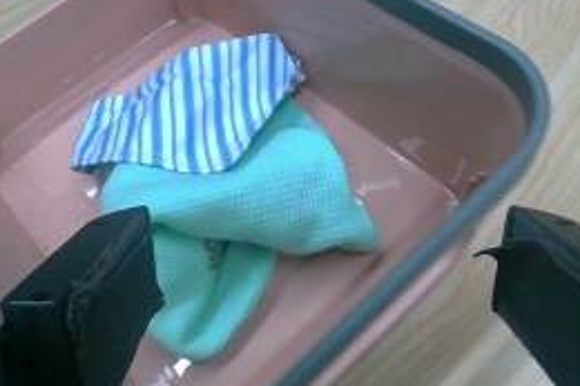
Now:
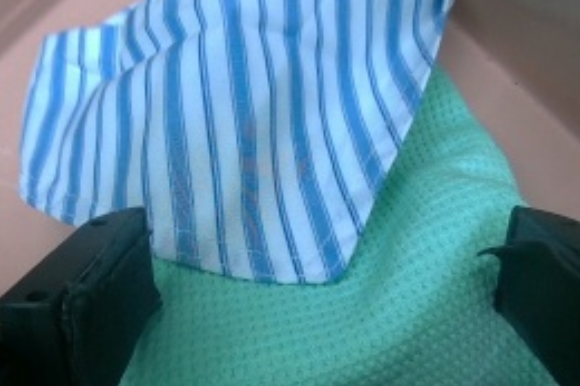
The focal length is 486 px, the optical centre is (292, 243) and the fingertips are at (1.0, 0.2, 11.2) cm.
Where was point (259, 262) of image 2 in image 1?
[192, 165]
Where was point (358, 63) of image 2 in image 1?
[247, 94]
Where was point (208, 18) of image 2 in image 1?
[175, 74]
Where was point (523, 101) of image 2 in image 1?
[339, 117]
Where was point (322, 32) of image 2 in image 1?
[233, 84]
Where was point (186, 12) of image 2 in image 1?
[165, 74]
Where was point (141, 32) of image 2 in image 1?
[144, 87]
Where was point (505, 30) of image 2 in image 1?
[331, 90]
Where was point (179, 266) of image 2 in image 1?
[152, 167]
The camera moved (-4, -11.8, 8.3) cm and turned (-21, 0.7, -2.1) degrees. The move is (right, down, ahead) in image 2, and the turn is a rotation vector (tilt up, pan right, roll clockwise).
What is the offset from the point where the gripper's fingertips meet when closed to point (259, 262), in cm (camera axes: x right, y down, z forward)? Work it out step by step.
Match in image 1: (192, 165)
Lens distortion: small
Corrected for the turn = (192, 165) rotated by (21, -0.7, 2.1) degrees = (178, -44)
Shift in y = -44 − 262 = -306 px
Pixels from centre = -44 − 243 = -287 px
Depth = (focal length × move down − pixels from centre × move ahead) ÷ shift = (486 × (-11.8) − (-287) × 8.3) ÷ (-306) = (-5734.8 − (-2382.1)) ÷ (-306) = -3352.7 ÷ (-306) = 11.0 cm
Right of the camera = (x − centre x) × depth ÷ focal length = (259 − 292) × 11.0 ÷ 486 = -0.7 cm
Down from the camera = (y − centre y) × depth ÷ focal length = (262 − 243) × 11.0 ÷ 486 = 0.4 cm
From the fingertips = (right, down, depth) − fingertips = (-0.7, 0.4, 11.0) − (1.0, 0.2, 11.2) = (-1.7, 0.2, -0.2) cm
Between the fingers? yes
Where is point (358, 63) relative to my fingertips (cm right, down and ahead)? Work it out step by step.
Match in image 1: (247, 94)
Lens distortion: small
Corrected for the turn = (247, 94) rotated by (21, -0.7, 2.1) degrees = (241, -140)
Shift in y = -140 − 63 = -203 px
Pixels from centre = -140 − 243 = -383 px
Depth = (focal length × move down − pixels from centre × move ahead) ÷ shift = (486 × (-11.8) − (-383) × 8.3) ÷ (-203) = (-5734.8 − (-3178.9)) ÷ (-203) = -2555.9 ÷ (-203) = 12.6 cm
Right of the camera = (x − centre x) × depth ÷ focal length = (358 − 292) × 12.6 ÷ 486 = 1.7 cm
Down from the camera = (y − centre y) × depth ÷ focal length = (63 − 243) × 12.6 ÷ 486 = -4.7 cm
From the fingertips = (right, down, depth) − fingertips = (1.7, -4.7, 12.6) − (1.0, 0.2, 11.2) = (0.7, -4.9, 1.4) cm
Between the fingers? no
